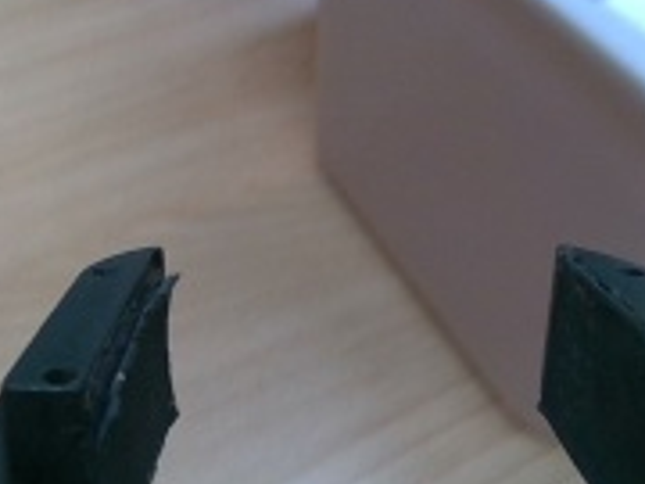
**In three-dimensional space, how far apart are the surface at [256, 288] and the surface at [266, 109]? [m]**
0.085 metres or so.

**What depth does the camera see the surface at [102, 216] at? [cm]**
It's roughly 27.2 centimetres from the lens.

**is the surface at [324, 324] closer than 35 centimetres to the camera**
yes

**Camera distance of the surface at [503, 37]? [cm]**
That's 16.5 centimetres.

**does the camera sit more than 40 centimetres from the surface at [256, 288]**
no

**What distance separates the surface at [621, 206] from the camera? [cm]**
15.9 centimetres.

